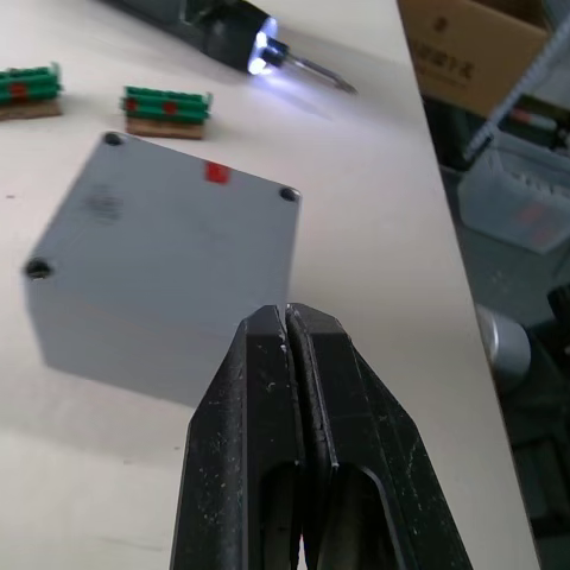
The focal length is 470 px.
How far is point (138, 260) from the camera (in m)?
0.146
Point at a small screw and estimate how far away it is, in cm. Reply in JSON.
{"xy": [38, 270], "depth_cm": 13.7}
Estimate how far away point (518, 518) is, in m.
0.196
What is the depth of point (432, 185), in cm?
30.6
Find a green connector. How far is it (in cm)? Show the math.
Pixel: (140, 103)
Edges: (121, 101), (208, 109)
Apparent size = √((208 - 121)² + (109 - 101)²) = 87 px
Physical size ≈ 4.8 cm
Distance = focal length × physical size / apparent size = 470 × 4.8 / 87 = 25.9 cm
